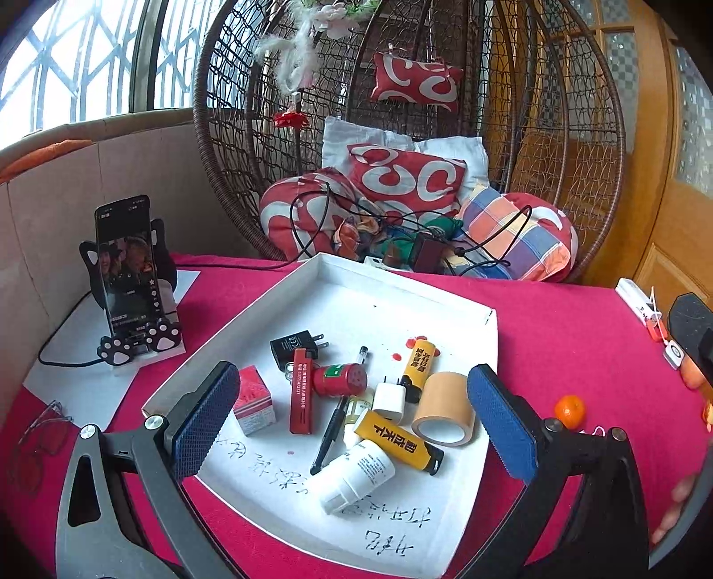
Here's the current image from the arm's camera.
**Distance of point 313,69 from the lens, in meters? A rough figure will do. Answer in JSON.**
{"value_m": 0.41}

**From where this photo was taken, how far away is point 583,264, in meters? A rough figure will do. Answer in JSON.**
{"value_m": 0.44}

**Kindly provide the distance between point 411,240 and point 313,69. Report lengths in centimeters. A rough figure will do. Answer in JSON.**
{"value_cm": 41}

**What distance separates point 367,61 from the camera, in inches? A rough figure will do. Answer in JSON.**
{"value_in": 27}

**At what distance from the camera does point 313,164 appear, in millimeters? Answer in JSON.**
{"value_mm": 751}

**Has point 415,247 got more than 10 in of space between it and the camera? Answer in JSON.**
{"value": true}

